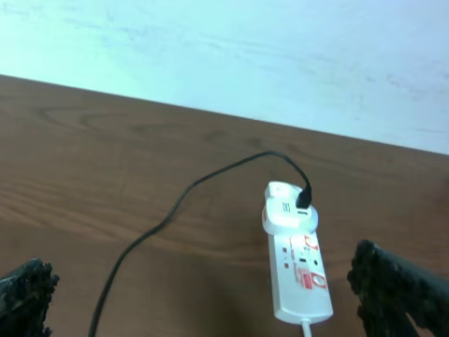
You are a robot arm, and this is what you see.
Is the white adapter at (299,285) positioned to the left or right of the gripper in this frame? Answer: That's right.
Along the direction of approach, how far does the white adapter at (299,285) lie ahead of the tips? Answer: 19.8 centimetres in the pointing direction.
